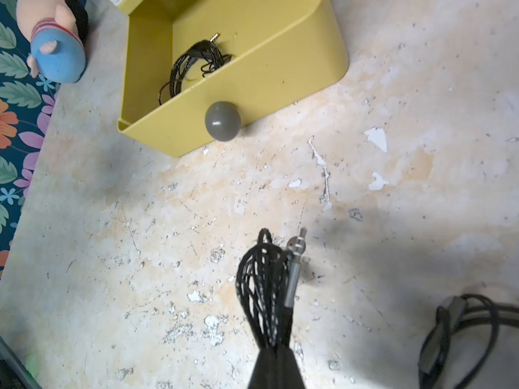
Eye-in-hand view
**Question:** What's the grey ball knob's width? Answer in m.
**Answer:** 0.027 m

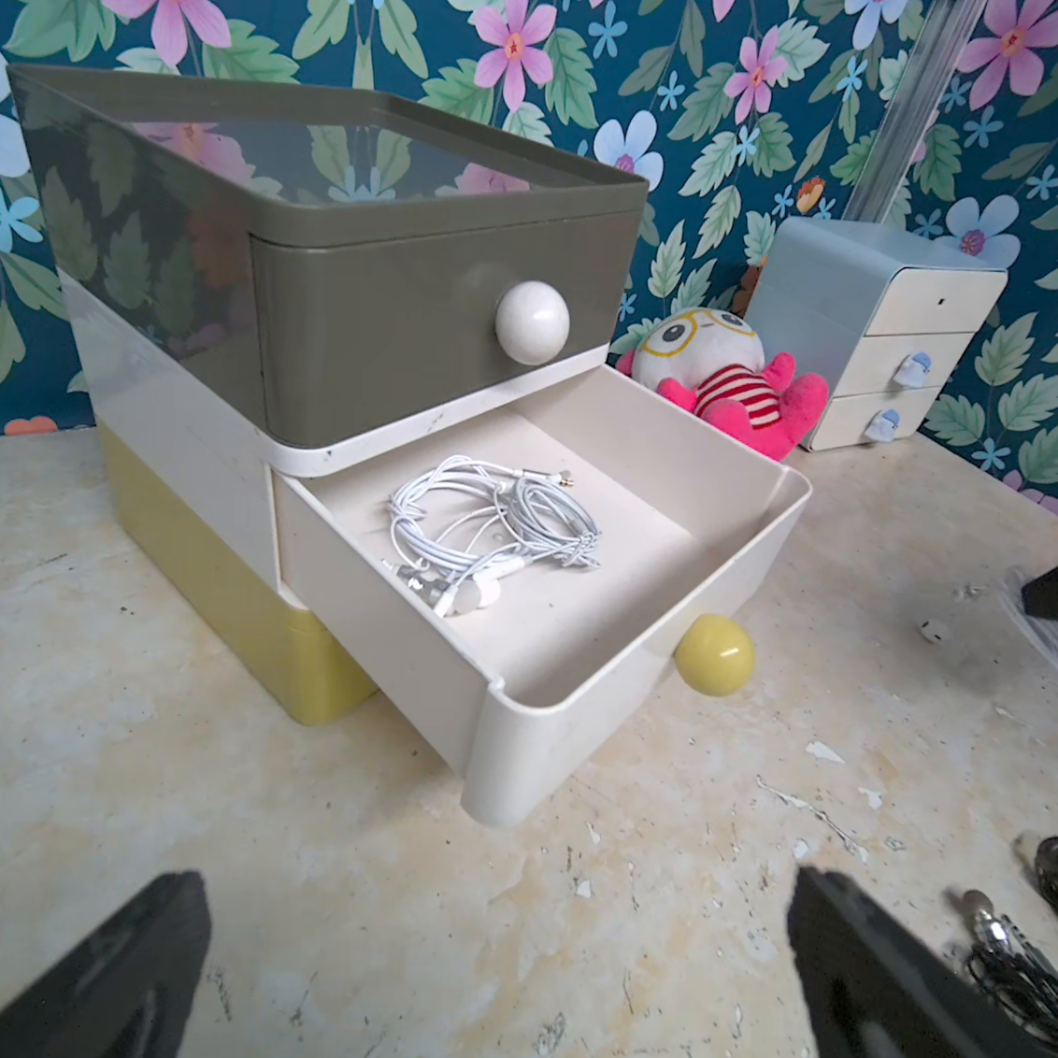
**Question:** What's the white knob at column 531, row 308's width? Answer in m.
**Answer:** 0.028 m

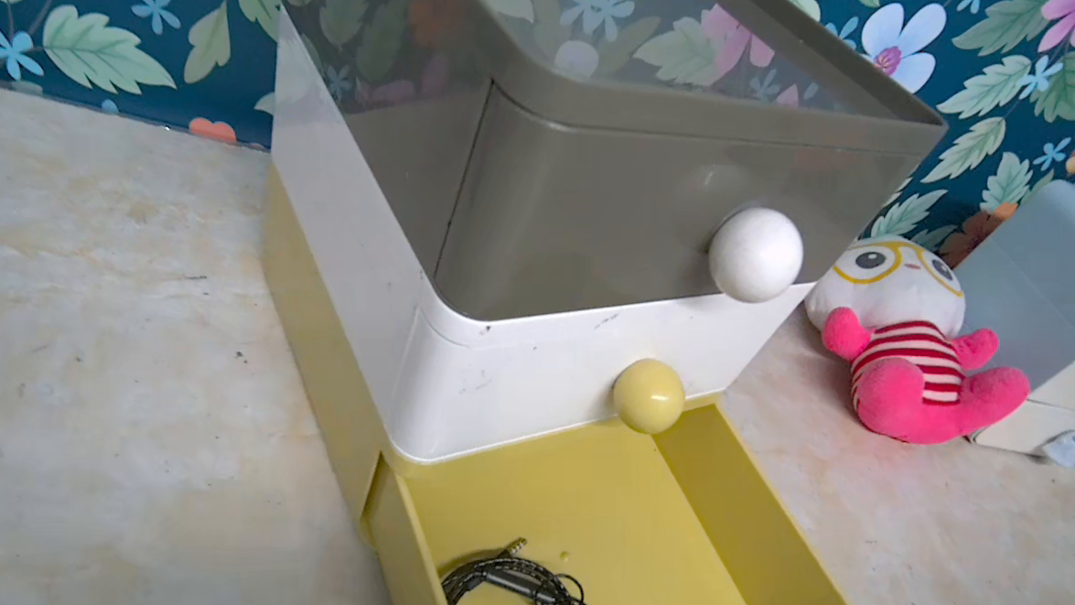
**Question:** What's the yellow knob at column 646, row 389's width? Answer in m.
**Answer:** 0.028 m

